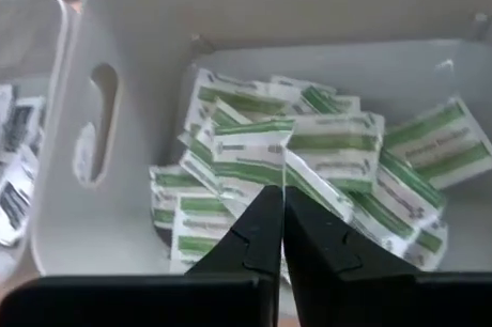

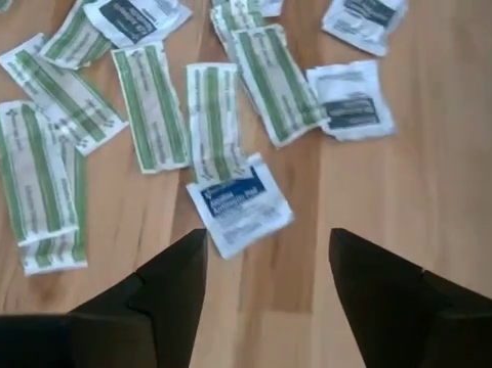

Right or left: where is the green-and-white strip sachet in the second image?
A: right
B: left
B
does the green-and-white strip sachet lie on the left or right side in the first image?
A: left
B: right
B
